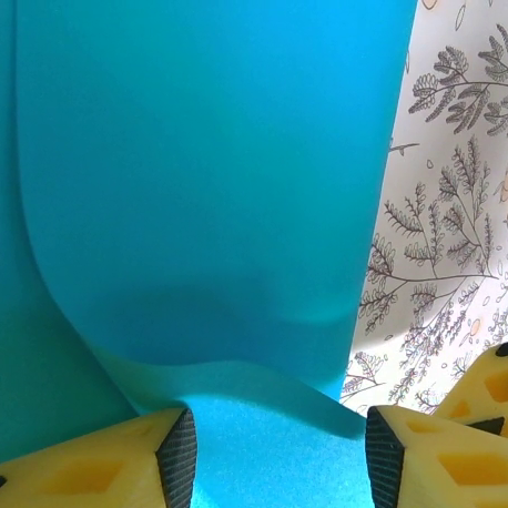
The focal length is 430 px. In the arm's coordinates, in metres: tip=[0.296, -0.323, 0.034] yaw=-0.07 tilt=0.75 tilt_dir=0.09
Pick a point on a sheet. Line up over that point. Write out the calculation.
Sheet: at (214, 199)
Spot straight below the gripper: (240, 396)
Error right in the picture ≈ -0.001 m
Error up in the picture ≈ 0.048 m
Picture right, in the arm's axes = (cos(yaw), sin(yaw)) = (cos(-0.07), sin(-0.07)) = (0.998, -0.070)
Picture up, in the arm's axes = (-sin(yaw), cos(yaw)) = (0.070, 0.998)
Move = error right * picture right + error up * picture up = -0.001 * (0.998, -0.070) + 0.048 * (0.070, 0.998) = (0.002, 0.048) m
Target = tip + move = (0.296, -0.323) + (0.002, 0.048) = (0.298, -0.275) m
Length of the move = sqrt(0.002^2 + 0.048^2) = 0.048 m
Lined up before the move (within 0.02 m)? 0.048 >= 0.02, so no
